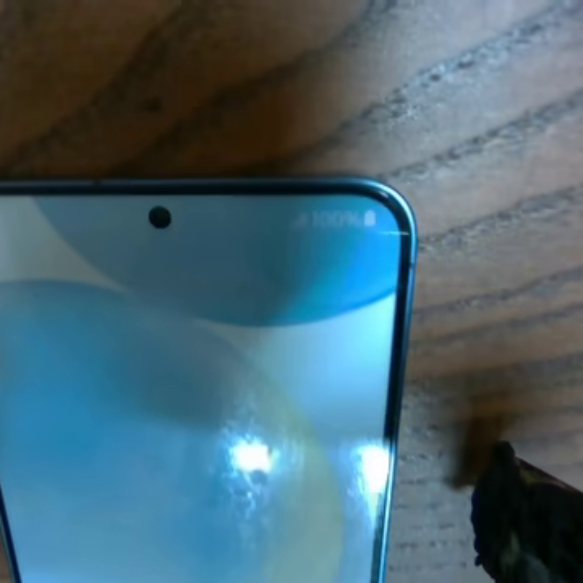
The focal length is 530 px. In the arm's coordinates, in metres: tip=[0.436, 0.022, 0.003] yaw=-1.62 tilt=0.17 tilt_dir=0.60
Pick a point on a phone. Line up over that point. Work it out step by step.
Phone: pixel (185, 389)
Where the gripper would land: (231, 469)
Error right in the picture ≈ -0.008 m
Error up in the picture ≈ 0.017 m
Picture right, in the arm's axes = (cos(yaw), sin(yaw)) = (cos(-1.62), sin(-1.62)) = (-0.049, -0.999)
Picture up, in the arm's axes = (-sin(yaw), cos(yaw)) = (0.999, -0.049)
Move = error right × picture right + error up × picture up = -0.008 × (-0.049, -0.999) + 0.017 × (0.999, -0.049) = (0.017, 0.007) m
Goal = tip + move = (0.436, 0.022) + (0.017, 0.007) = (0.453, 0.029) m
Length of the move = √(0.017² + 0.007²) = 0.018 m
Lined up already (within 0.02 m)? 0.018 < 0.02, so yes
